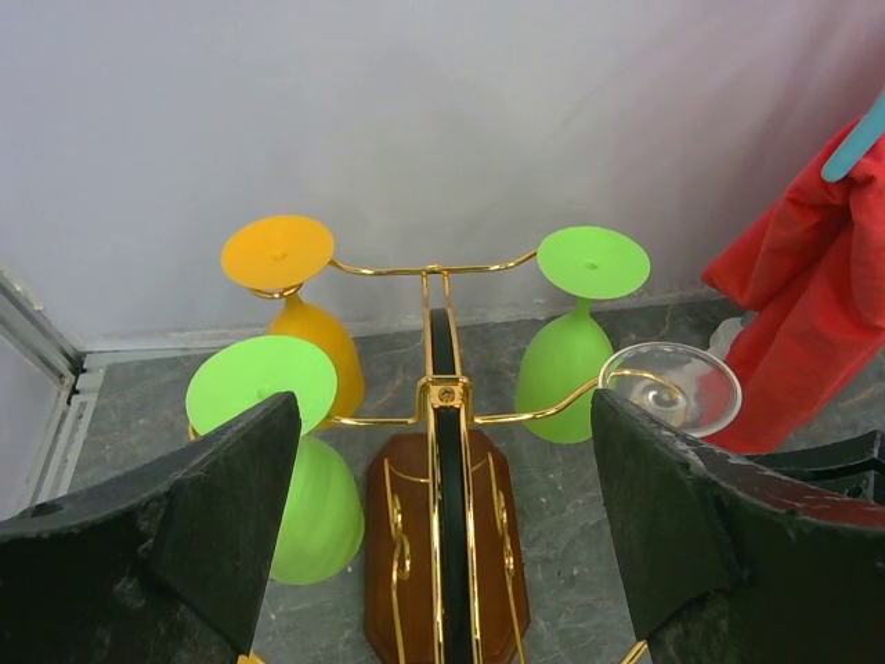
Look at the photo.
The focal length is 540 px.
Distance from the claw tips to the red cloth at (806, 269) is estimated at 35 centimeters.
In the pointing direction, the distance still to close between the jaws and the green goblet at (591, 262) is 18 centimeters.
Lining my fingers up with the green goblet at (591, 262) takes a sideways move of 10 centimeters right.
